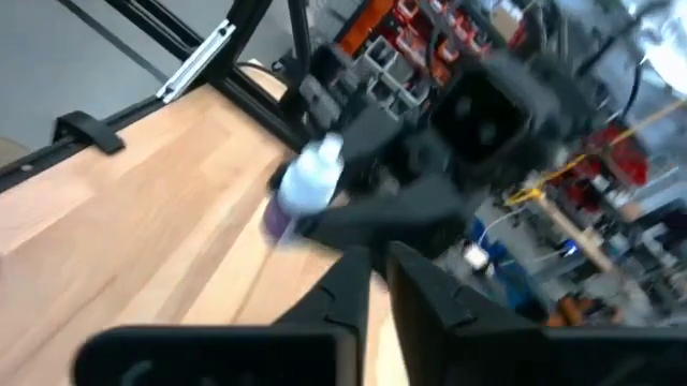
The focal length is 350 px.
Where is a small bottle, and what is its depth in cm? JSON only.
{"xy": [302, 198], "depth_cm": 10.9}
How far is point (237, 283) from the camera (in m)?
0.381
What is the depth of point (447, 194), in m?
0.158
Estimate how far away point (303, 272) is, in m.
0.453
